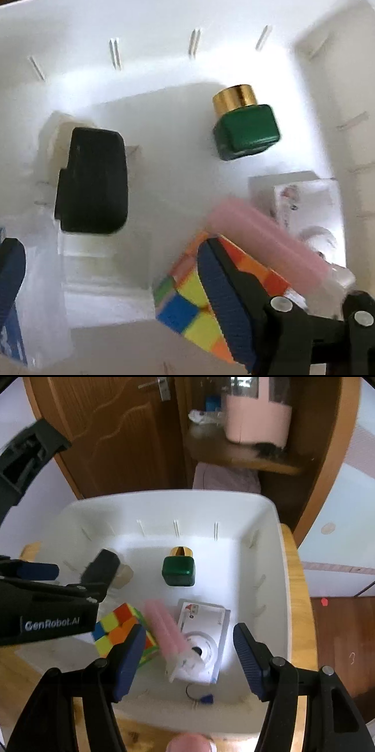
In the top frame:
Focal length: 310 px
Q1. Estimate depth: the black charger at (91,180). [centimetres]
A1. 15.3 cm from the camera.

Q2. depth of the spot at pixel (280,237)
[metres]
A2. Somewhere near 0.174 m.

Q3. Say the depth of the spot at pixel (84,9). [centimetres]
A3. Roughly 14.2 cm from the viewpoint.

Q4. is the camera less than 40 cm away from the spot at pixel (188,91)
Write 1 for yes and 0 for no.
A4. 1

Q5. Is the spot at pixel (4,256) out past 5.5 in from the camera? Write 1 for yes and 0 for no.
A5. 0

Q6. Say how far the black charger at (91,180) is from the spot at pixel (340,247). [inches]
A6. Best guess: 6.8 in.

